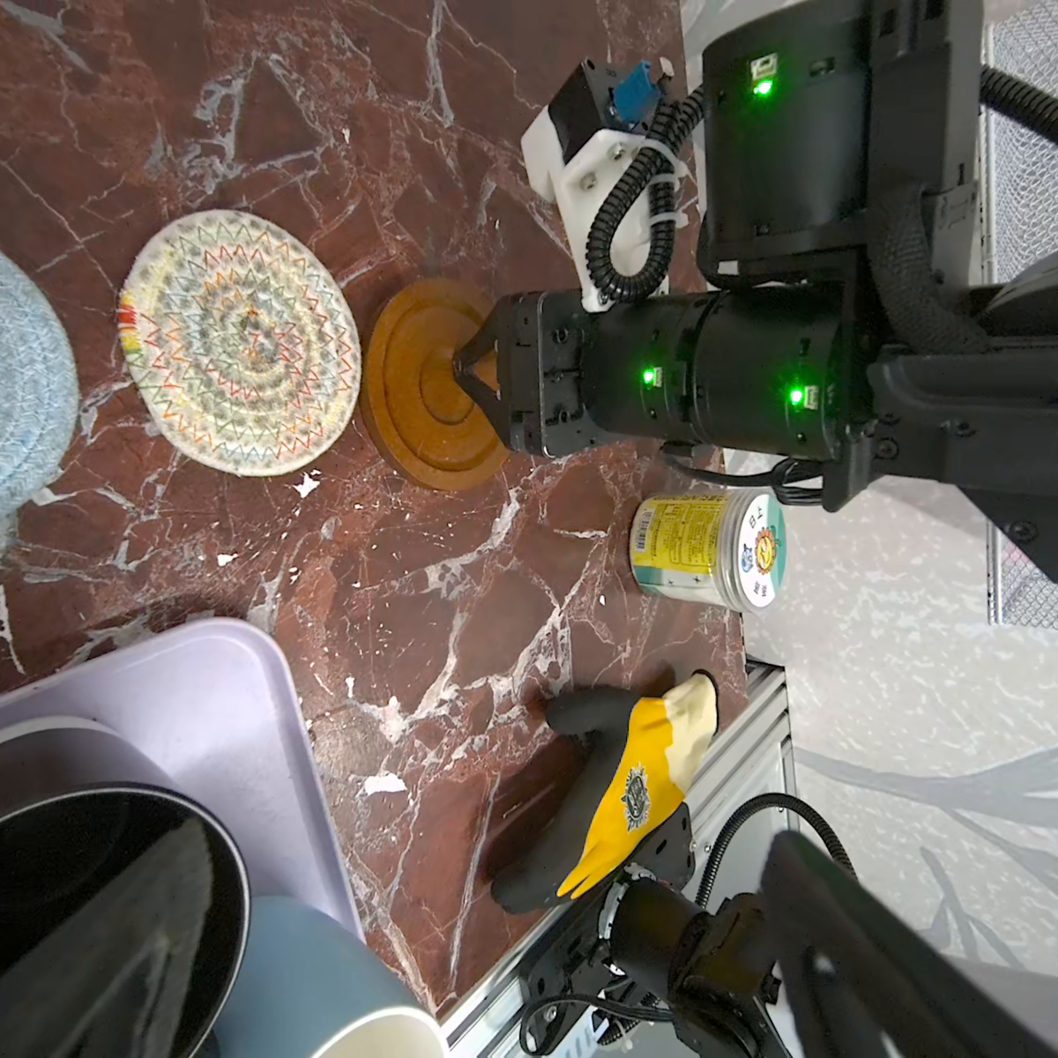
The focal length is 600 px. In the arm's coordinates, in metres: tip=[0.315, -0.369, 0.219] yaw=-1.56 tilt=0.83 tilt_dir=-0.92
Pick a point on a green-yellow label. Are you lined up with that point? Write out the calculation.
Green-yellow label: at (707, 549)
Spot straight below the gripper: (155, 655)
Offset right in the picture ≈ 0.328 m
Offset up in the picture ≈ 0.032 m
Picture right, in the arm's axes = (cos(yaw), sin(yaw)) = (cos(-1.56), sin(-1.56)) = (0.011, -1.000)
Picture up, in the arm's axes = (-sin(yaw), cos(yaw)) = (1.000, 0.011)
Move = offset right × picture right + offset up × picture up = 0.328 × (0.011, -1.000) + 0.032 × (1.000, 0.011) = (0.036, -0.328) m
New position = tip + move = (0.315, -0.369) + (0.036, -0.328) = (0.351, -0.697) m
Distance to move = √(0.036² + (-0.328)²) = 0.330 m
Lined up (within 0.02 m)? 0.330 ≥ 0.02, so no
